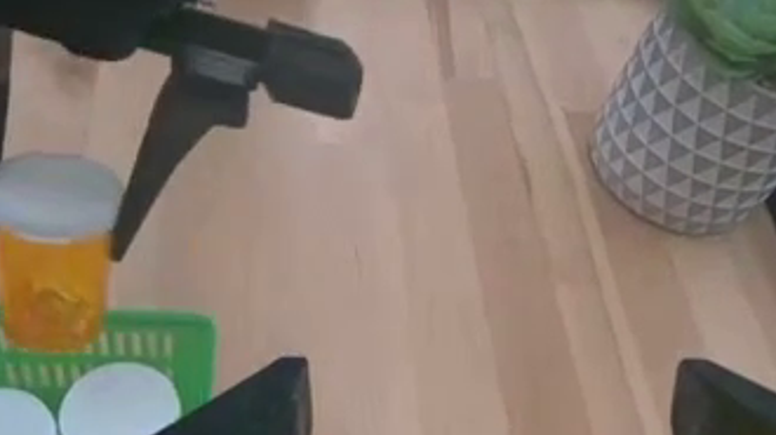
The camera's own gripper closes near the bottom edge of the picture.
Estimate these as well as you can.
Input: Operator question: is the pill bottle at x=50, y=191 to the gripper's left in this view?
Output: yep
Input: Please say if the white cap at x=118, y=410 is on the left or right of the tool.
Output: left
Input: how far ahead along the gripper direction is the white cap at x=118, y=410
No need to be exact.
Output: Still 17 cm.
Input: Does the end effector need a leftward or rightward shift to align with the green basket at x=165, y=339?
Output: Left!
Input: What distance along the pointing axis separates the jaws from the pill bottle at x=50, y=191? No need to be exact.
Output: The pill bottle at x=50, y=191 is 16 cm ahead.
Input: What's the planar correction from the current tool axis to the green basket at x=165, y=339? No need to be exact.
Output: Shift 13 cm left and 9 cm down.
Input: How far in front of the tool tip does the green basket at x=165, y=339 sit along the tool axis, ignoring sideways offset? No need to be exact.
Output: The green basket at x=165, y=339: 22 cm.
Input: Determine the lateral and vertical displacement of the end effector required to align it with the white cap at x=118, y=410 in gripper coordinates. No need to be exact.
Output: You'd move 13 cm left and 10 cm down.
